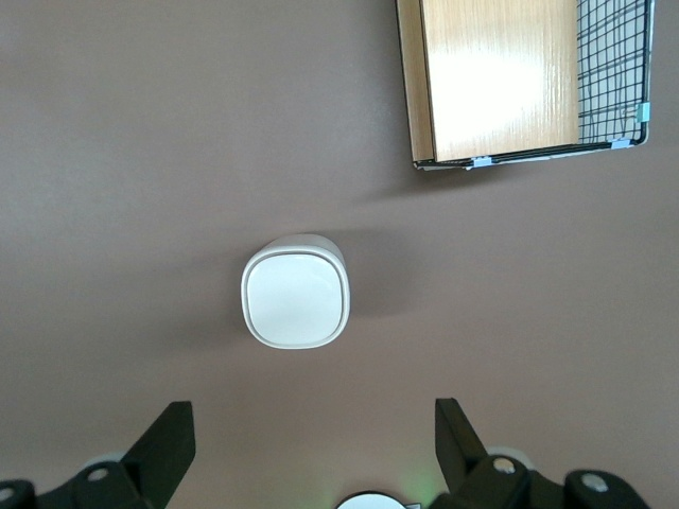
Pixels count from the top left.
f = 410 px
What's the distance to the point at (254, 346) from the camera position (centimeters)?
66.1

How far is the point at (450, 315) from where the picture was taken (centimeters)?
64.9

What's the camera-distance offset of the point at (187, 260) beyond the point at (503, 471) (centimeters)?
53.7

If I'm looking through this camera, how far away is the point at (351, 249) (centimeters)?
62.5

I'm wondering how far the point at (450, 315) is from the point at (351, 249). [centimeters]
19.0

